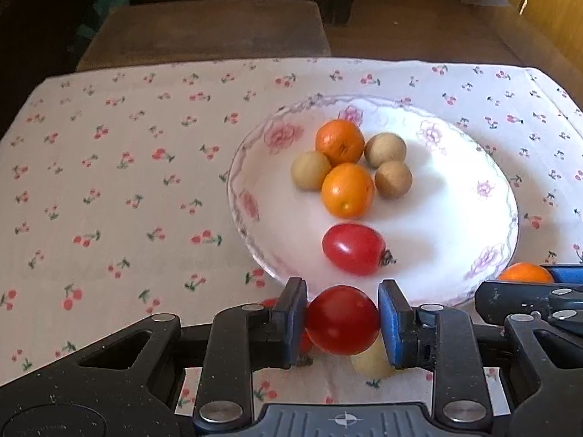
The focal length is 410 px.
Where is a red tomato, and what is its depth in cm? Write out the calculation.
Location: (341, 317)
Opposite edges: (316, 346), (368, 297)
Apparent size = sqrt((368 - 316)^2 + (346 - 297)^2) = 71 px
Physical size ≈ 2.5 cm
Depth = focal length * physical size / apparent size = 410 * 2.5 / 71 = 14.4 cm
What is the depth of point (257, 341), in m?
0.100
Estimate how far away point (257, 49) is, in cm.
40.6
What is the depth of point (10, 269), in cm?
19.7
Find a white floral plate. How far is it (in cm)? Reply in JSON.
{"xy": [452, 233], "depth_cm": 27.0}
